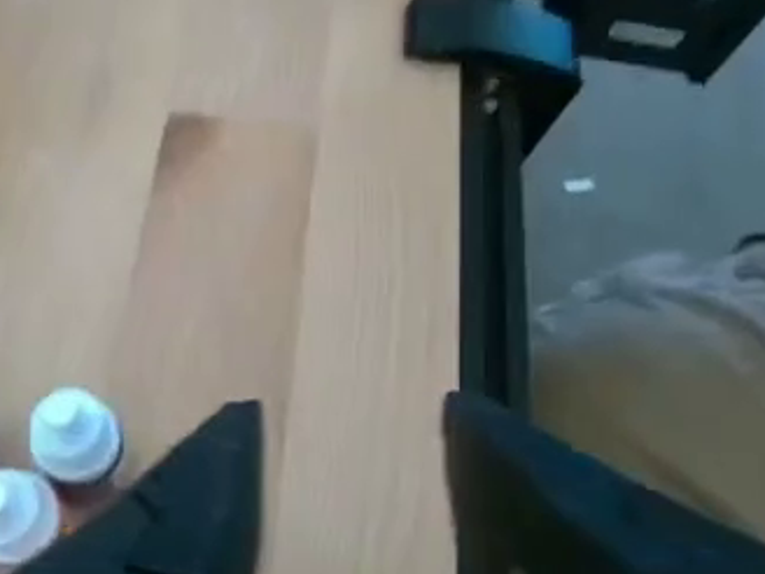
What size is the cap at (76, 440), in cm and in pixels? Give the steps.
Physical size ≈ 1.8 cm
Edges: (76, 388), (76, 481)
Apparent size = 481 - 388 = 93 px
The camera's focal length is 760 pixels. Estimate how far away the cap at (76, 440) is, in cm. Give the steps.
Depth = focal length * physical size / apparent size = 760 * 1.8 / 93 = 14.7 cm
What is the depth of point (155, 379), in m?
0.196
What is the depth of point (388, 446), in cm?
19.4
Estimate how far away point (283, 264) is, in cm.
21.4
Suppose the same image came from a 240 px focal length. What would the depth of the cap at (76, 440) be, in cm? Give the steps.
Depth = focal length * physical size / apparent size = 240 * 1.8 / 93 = 4.6 cm
